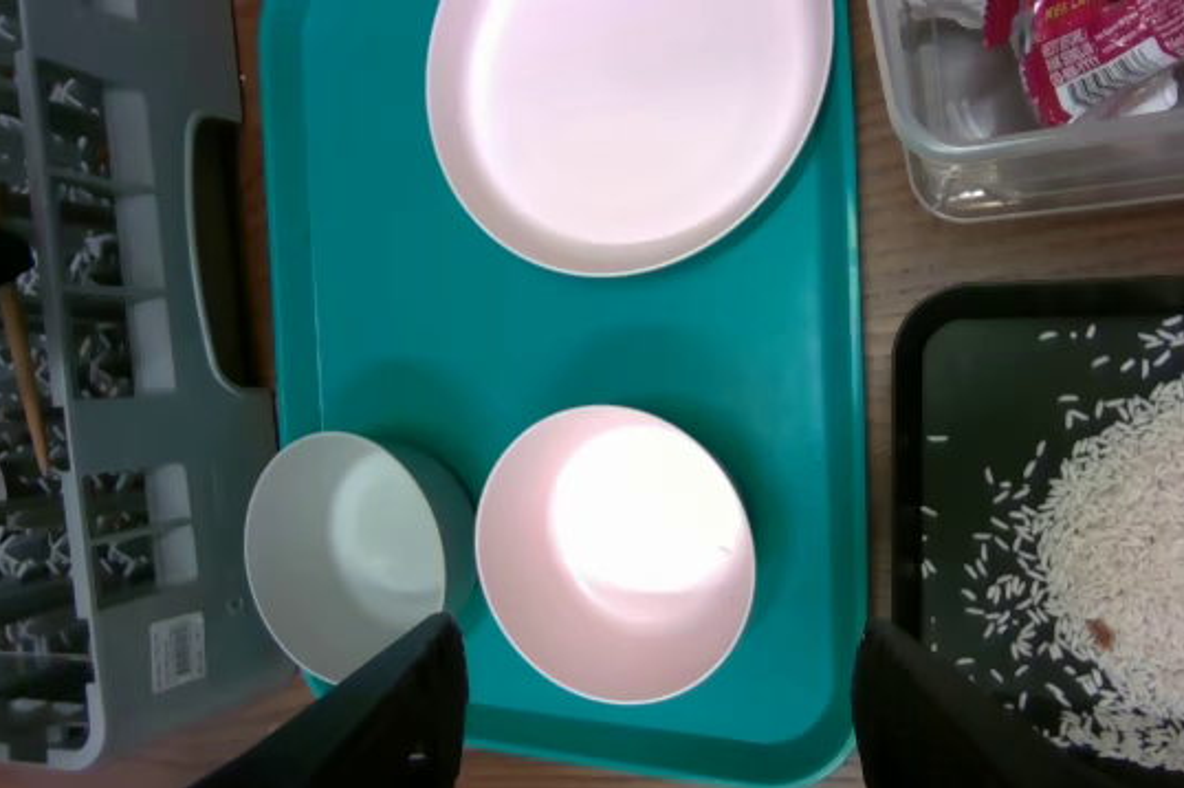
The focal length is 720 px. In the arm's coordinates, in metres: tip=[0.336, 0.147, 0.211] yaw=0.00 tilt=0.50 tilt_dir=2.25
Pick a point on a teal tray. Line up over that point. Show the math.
Teal tray: at (445, 342)
Spot straight below the gripper: (824, 454)
Gap right in the image ≈ -0.188 m
Gap up in the image ≈ 0.047 m
Image right, in the arm's axes = (cos(yaw), sin(yaw)) = (cos(0.00), sin(0.00)) = (1.000, 0.000)
Image up, in the arm's axes = (-sin(yaw), cos(yaw)) = (0.000, 1.000)
Move = gap right * image right + gap up * image up = -0.188 * (1.000, 0.000) + 0.047 * (0.000, 1.000) = (-0.188, 0.047) m
New position = tip + move = (0.336, 0.147) + (-0.188, 0.047) = (0.148, 0.194) m
Length of the move = sqrt((-0.188)^2 + 0.047^2) = 0.194 m
Lined up already (within 0.02 m)? 0.194 >= 0.02, so no
